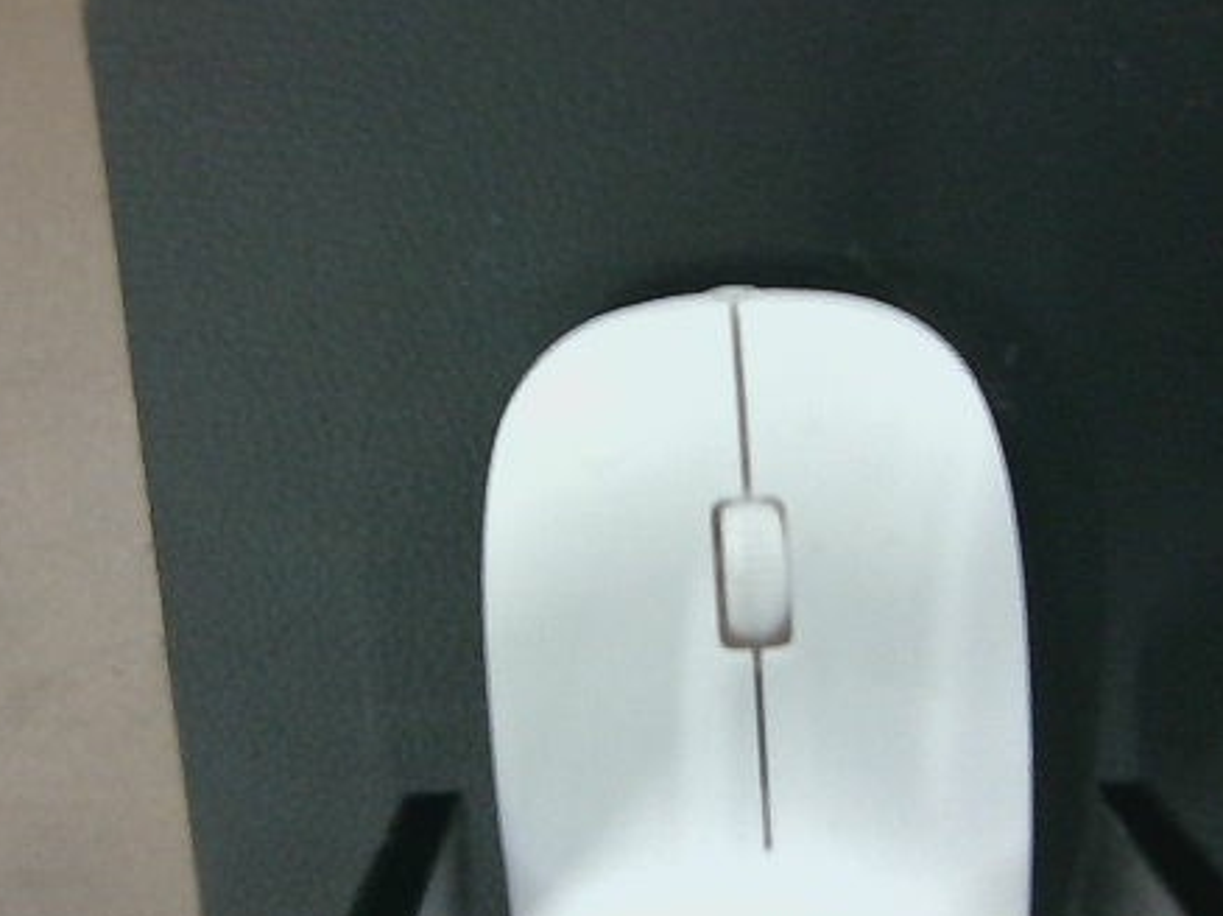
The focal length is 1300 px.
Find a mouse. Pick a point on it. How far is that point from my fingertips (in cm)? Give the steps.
Where the fingertips would meet: at (771, 841), depth: about 16.0 cm
Mouse: at (760, 646), depth: about 13.7 cm
Forward = object depth - fingertip depth = 13.7 - 16.0 = -2.3 cm
Right of the fingertips: about -0.3 cm
Down from the fingertips: about -2.9 cm
Straight-line distance = sqrt(forward^2 + right^2 + down^2) = sqrt((-2.3)^2 + (-0.3)^2 + (-2.9)^2) = 3.7 cm
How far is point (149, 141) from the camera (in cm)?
14.6
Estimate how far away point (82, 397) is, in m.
0.154
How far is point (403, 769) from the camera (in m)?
0.166
